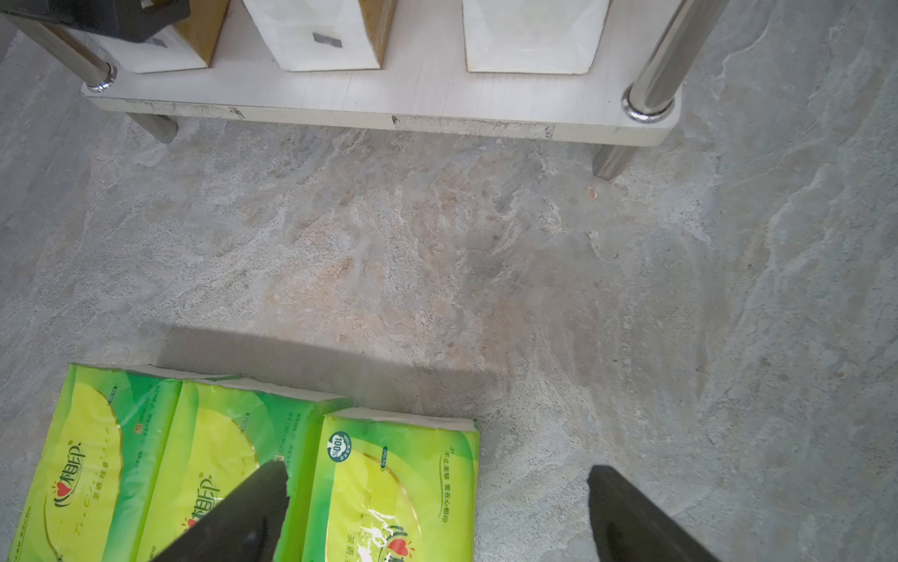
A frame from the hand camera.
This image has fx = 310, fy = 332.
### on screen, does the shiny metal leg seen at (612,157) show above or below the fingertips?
Above

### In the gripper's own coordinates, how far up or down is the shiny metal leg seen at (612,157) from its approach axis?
7.0 cm up

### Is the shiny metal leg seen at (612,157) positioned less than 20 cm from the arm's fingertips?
No

